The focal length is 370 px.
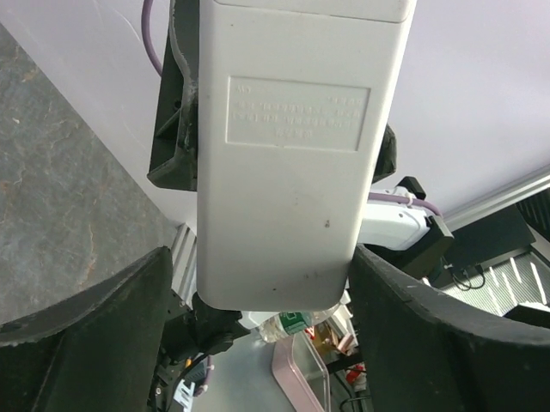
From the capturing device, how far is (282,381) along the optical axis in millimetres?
840

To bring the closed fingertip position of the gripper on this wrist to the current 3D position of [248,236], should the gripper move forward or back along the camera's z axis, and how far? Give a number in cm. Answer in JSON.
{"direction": "back", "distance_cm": 3.6}

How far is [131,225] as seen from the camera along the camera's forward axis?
0.645m

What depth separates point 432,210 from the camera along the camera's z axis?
0.455m

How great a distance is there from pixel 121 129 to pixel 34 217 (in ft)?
0.966

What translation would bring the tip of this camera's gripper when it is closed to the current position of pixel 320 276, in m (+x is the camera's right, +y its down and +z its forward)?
(0.022, 0.004, -0.025)

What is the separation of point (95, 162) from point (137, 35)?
0.769 feet

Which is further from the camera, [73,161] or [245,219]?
[73,161]

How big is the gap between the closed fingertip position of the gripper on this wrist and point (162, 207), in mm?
661

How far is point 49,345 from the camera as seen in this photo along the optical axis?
0.062 metres

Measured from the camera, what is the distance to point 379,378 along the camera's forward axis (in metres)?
0.110

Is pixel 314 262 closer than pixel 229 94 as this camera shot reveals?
No

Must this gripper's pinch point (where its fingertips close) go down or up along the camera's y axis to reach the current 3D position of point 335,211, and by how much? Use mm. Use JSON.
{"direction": "up", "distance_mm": 17}

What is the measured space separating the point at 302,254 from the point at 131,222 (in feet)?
1.931

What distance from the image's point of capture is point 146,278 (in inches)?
4.47

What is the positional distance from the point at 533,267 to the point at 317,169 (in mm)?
5413

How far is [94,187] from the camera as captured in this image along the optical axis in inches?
23.69

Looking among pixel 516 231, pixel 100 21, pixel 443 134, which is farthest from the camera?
pixel 516 231

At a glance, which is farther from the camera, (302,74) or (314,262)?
(314,262)

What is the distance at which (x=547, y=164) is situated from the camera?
0.778 metres

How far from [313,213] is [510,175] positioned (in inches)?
32.84

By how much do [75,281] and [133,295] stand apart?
1.444 feet

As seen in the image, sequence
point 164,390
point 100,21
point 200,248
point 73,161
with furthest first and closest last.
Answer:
point 100,21
point 73,161
point 164,390
point 200,248

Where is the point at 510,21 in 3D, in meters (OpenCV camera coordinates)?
(0.403, -0.318, 0.645)

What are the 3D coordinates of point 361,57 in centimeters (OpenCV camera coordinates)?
(2.1, -3.7, 9.3)

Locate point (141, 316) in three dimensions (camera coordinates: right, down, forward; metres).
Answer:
(-0.040, 0.033, 0.109)

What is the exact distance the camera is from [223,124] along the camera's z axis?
0.315 ft
